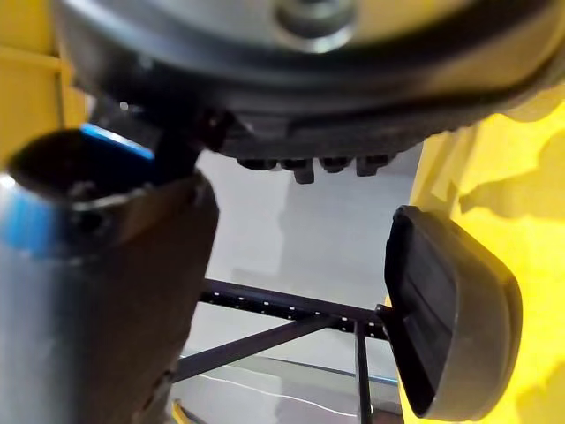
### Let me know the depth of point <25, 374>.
4.7 cm

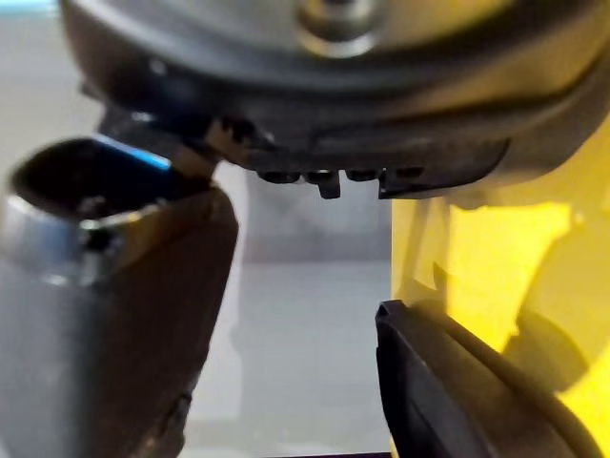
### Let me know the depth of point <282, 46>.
4.8 cm

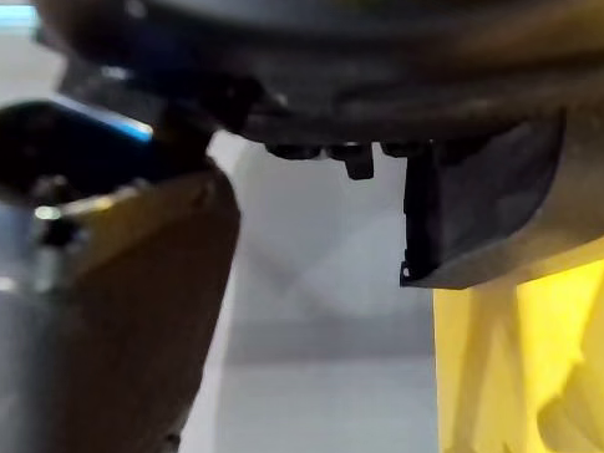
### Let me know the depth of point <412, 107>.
6.2 cm

